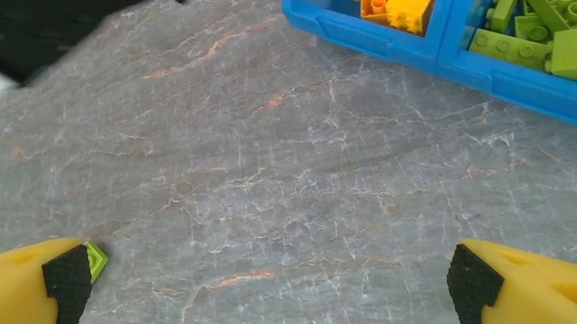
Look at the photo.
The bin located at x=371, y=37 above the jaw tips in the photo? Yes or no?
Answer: Yes.
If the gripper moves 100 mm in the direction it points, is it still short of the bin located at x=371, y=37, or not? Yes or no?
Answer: yes
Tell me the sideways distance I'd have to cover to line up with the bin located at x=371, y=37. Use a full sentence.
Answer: Centering the tool tip on the bin located at x=371, y=37 calls for a sideways translation of 90 mm right.
